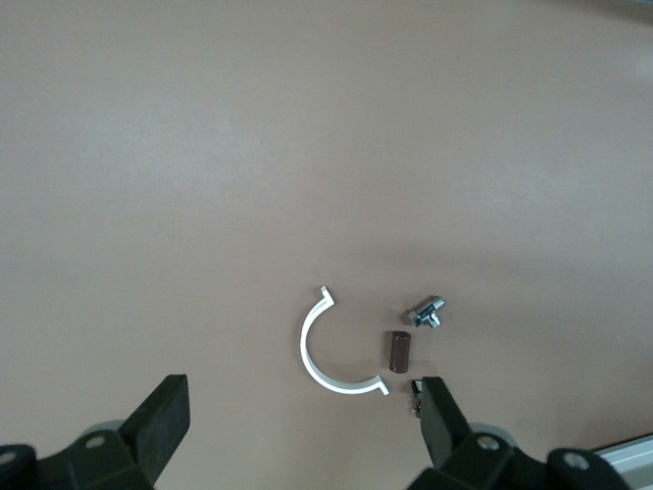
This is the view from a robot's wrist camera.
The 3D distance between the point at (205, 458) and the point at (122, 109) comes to 57 centimeters.
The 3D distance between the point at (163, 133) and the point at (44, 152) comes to 18 centimeters.
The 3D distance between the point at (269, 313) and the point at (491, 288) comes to 36 centimeters.
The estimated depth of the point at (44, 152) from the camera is 58 centimeters.
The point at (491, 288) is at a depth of 64 centimeters.
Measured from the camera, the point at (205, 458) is 65 centimeters away.
